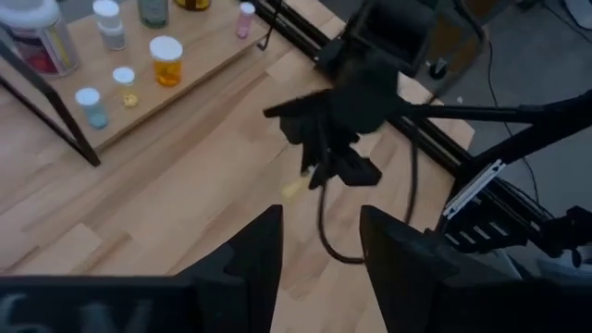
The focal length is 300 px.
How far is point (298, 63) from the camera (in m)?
0.669
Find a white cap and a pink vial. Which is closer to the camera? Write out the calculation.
White cap: at (165, 45), depth ≈ 43.5 cm
Pink vial: at (247, 17), depth ≈ 54.3 cm
Comparison: 43.5 < 54.3
Closer to the camera: white cap
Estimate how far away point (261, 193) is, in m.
0.512
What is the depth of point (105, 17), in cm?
42.7
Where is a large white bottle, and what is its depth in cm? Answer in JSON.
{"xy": [31, 18], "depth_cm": 35.0}
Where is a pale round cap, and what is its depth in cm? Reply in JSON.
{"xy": [124, 75], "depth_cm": 40.0}
